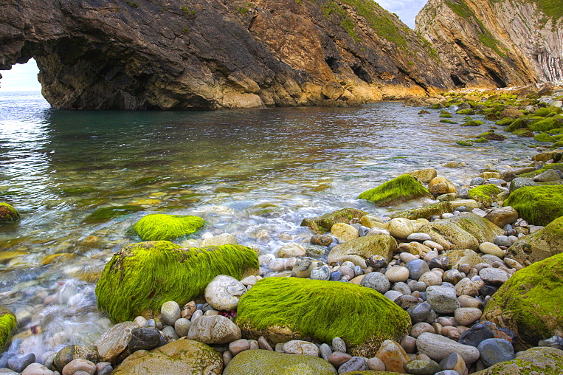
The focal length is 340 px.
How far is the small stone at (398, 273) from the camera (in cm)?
375.3
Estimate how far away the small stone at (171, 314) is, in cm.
334.7
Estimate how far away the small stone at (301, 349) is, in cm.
271.5
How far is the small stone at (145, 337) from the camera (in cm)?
285.0
